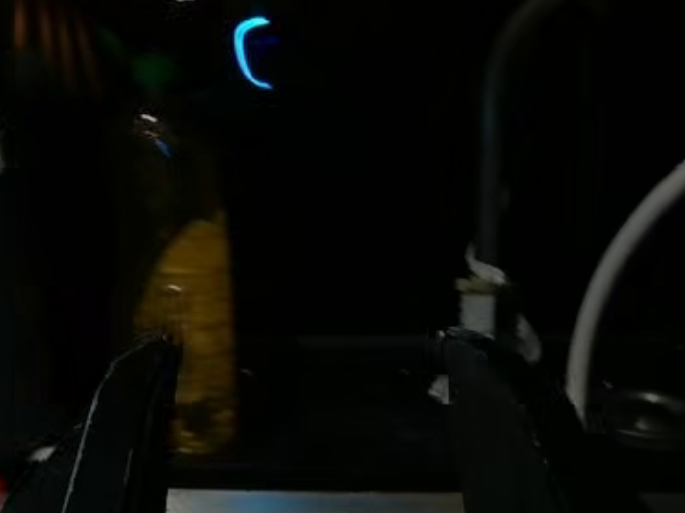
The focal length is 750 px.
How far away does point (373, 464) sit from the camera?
493 mm

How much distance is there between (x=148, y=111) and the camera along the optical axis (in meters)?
0.464

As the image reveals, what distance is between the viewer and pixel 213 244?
486mm

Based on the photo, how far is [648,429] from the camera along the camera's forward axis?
513mm

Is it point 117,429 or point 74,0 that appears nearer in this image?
point 117,429

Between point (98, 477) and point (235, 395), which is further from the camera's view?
point (235, 395)

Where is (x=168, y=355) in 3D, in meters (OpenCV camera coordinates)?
(-0.022, 0.012, 0.093)

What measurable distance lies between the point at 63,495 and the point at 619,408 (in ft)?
1.688

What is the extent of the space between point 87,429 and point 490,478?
0.047m

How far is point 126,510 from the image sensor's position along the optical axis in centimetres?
6.7

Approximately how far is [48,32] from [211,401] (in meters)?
0.288

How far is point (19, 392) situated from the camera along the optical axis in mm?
464

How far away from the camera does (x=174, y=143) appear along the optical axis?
0.468 m

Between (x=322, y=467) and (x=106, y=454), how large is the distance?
0.434 metres

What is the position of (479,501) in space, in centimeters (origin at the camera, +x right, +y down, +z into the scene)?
(1.6, 3.0, 9.3)

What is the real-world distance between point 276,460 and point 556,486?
44.1cm

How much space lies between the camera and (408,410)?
548mm

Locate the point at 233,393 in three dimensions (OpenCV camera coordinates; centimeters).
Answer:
(-7.6, 9.4, 51.0)

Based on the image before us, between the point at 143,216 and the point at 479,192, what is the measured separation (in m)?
0.216

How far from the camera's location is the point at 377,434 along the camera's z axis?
20.54 inches

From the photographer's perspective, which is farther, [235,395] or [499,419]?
[235,395]
